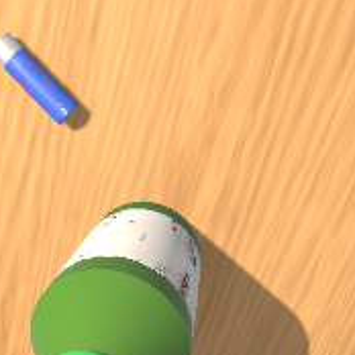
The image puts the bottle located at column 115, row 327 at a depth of 15.0 centimetres.
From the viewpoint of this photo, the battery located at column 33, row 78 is 23.3 centimetres away.
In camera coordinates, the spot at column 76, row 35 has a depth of 24.1 centimetres.
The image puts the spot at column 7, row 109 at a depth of 25.1 centimetres.
